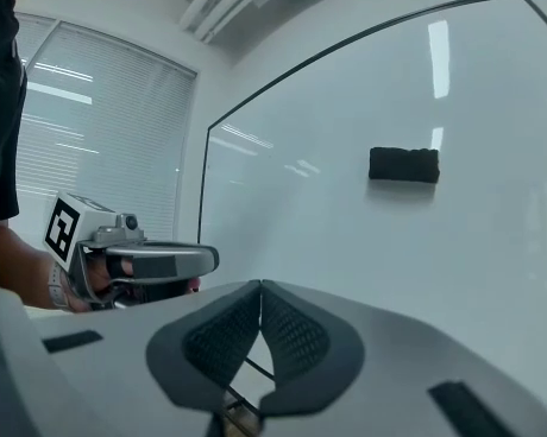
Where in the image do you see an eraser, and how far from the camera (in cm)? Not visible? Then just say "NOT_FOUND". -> column 403, row 163, 25.0 cm
